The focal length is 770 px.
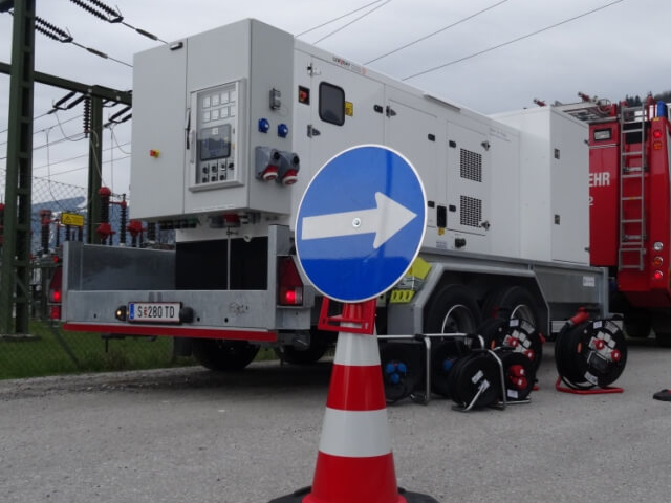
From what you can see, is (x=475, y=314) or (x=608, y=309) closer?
(x=475, y=314)

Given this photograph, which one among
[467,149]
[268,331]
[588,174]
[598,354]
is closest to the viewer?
[268,331]

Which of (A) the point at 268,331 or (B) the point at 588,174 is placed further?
(B) the point at 588,174

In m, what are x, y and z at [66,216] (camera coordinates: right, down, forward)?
(-4.04, -0.52, 11.72)

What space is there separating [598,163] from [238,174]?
301 inches

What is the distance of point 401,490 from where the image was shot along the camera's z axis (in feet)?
11.7

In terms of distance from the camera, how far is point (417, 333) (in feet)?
21.8

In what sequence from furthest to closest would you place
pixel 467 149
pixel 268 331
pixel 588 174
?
pixel 588 174 → pixel 467 149 → pixel 268 331

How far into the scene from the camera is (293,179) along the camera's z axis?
22.2 ft

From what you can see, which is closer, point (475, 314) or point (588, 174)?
point (475, 314)

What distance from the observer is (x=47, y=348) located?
11000mm

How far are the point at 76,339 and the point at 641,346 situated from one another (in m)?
10.3

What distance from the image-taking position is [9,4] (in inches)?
492

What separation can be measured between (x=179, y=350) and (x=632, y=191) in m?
7.50

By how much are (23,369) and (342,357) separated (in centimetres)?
677

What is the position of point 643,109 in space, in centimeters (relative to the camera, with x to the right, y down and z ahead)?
(485, -224, 1191)

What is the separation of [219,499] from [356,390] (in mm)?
938

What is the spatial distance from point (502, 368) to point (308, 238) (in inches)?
137

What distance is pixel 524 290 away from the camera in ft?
28.2

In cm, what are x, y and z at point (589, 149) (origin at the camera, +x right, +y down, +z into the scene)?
(397, -159, 1182)

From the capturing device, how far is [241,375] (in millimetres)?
9060

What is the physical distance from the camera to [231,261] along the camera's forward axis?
282 inches

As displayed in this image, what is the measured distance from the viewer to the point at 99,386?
316 inches
